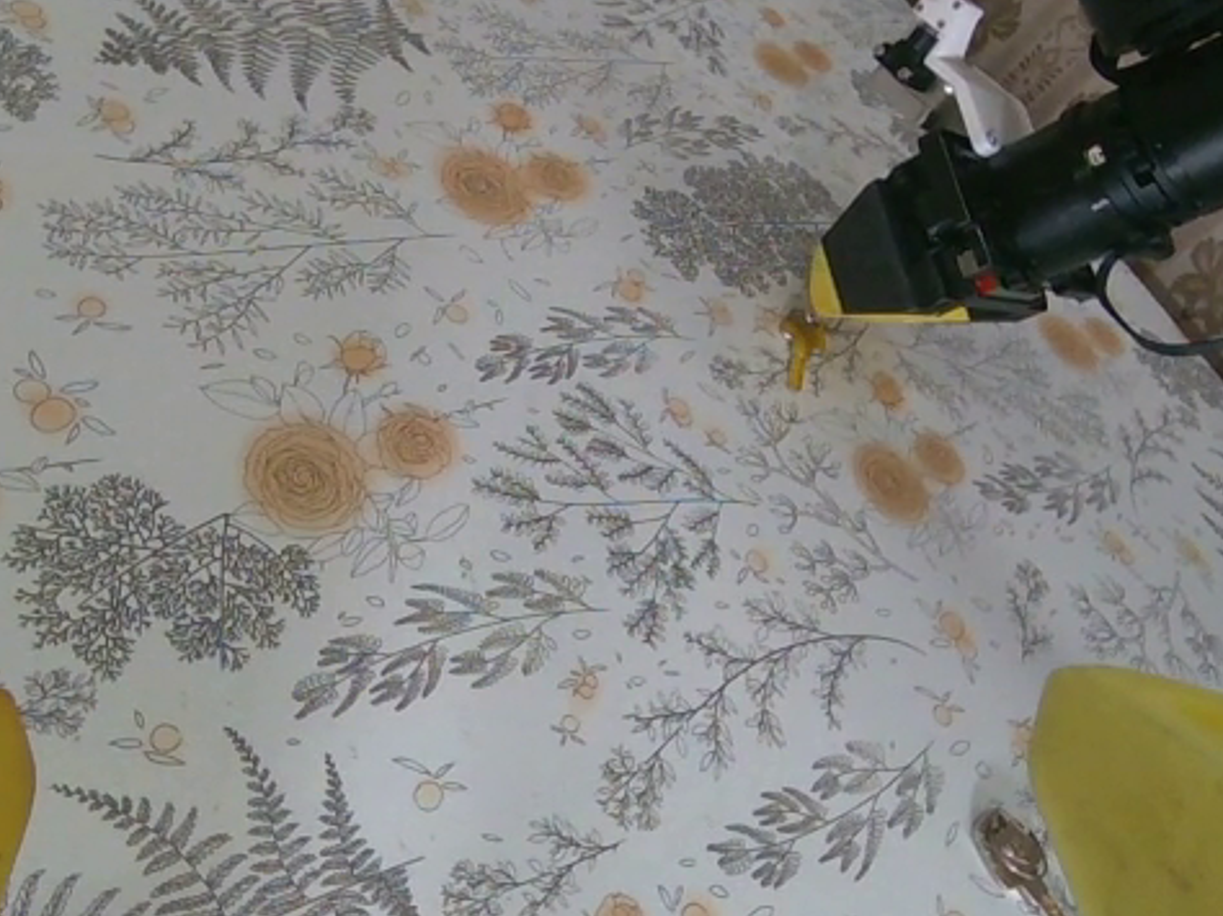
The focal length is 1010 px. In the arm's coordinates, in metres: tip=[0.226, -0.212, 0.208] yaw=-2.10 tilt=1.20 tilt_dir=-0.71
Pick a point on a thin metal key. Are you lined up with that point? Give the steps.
Thin metal key: pixel (1007, 842)
Going straight down, the gripper lands: below the image
Offset right in the image ~ 0.272 m
Offset up in the image ~ 0.064 m
Image right, in the arm's axes = (cos(yaw), sin(yaw)) = (cos(-2.10), sin(-2.10)) = (-0.505, -0.863)
Image up, in the arm's axes = (-sin(yaw), cos(yaw)) = (0.863, -0.505)
Move = offset right * image right + offset up * image up = 0.272 * (-0.505, -0.863) + 0.064 * (0.863, -0.505) = (-0.082, -0.267) m
Goal = tip + move = (0.226, -0.212) + (-0.082, -0.267) = (0.144, -0.479) m
Length of the move = sqrt((-0.082)**2 + (-0.267)**2) = 0.279 m
Lined up (within 0.02 m)? 0.279 >= 0.02, so no
